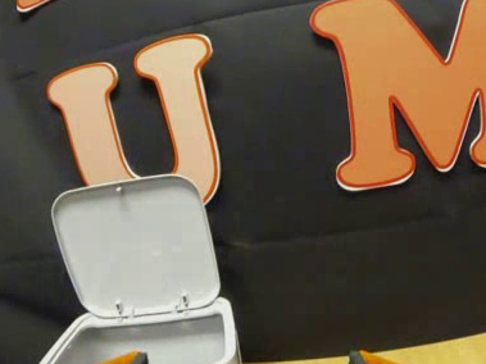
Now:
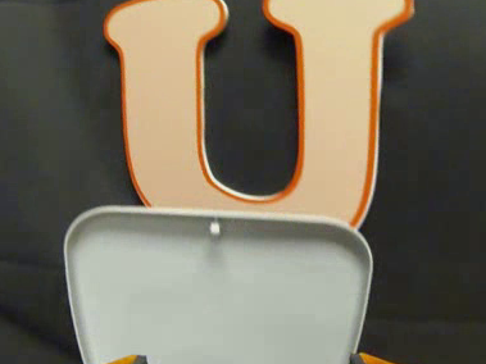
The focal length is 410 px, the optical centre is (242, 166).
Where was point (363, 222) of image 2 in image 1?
[219, 183]
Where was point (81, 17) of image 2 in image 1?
[31, 88]
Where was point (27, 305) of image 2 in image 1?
[36, 291]
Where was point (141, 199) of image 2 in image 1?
hidden
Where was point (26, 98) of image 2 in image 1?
[7, 148]
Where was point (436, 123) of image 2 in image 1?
[247, 114]
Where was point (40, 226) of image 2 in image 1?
[36, 229]
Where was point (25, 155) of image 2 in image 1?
[15, 185]
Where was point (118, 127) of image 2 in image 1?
[70, 155]
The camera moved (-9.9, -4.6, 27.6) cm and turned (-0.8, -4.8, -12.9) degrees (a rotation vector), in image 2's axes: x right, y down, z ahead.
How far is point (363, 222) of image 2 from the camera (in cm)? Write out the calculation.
Match in image 1: (219, 183)
Lens distortion: too large to triangulate
Depth ≈ 38.3 cm
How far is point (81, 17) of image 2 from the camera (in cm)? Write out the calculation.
Match in image 1: (31, 88)
Lens distortion: too large to triangulate
Depth ≈ 48.3 cm
